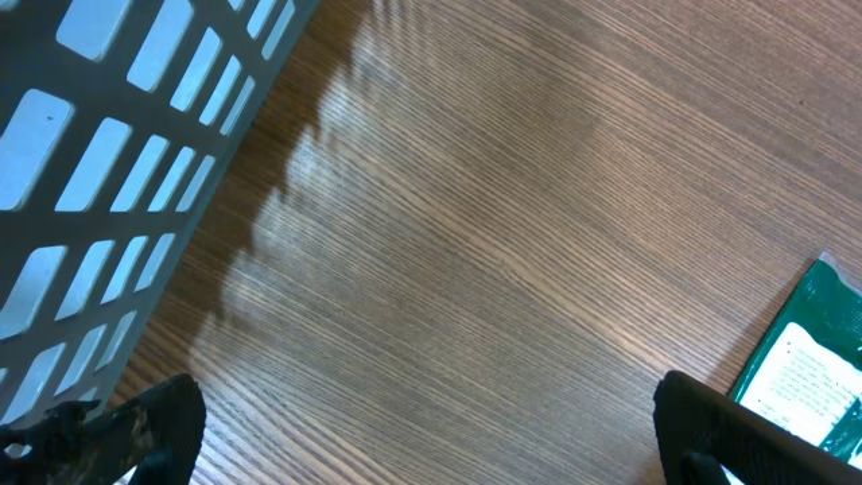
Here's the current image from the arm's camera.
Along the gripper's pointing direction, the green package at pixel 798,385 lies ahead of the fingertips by 12 centimetres.
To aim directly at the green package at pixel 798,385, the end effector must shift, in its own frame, down.
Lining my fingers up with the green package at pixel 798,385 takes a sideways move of 21 centimetres to the right.
